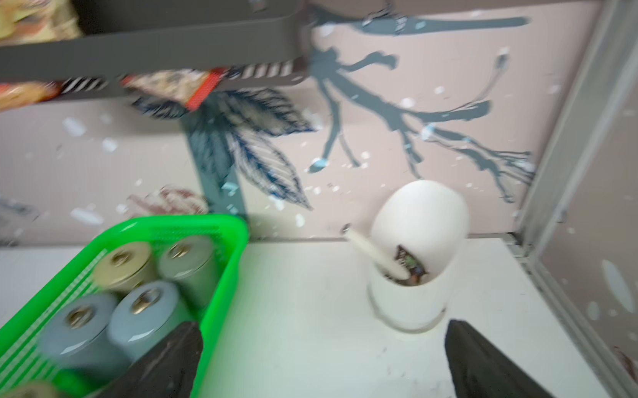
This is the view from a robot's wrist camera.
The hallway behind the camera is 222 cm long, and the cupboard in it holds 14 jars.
Query: Check whether the distance from the camera to the basket located at column 174, row 223 is below 30cm. Reply YES or NO.
Result: NO
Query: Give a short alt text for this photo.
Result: Robot gripper over a white tabletop
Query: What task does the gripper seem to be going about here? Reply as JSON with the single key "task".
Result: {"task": "reaching toward the items on the white surface, possibly to pick something up"}
Query: Estimate the camera's range to the spot located at column 374, row 252. Measure in cm. Leave out the unit.
Result: 33.5
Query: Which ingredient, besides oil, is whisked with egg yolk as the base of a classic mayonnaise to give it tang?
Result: Vinegar or lemon juice
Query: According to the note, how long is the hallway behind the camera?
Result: The hallway is 222 cm long.
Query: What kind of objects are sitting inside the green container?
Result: Round lidded canisters
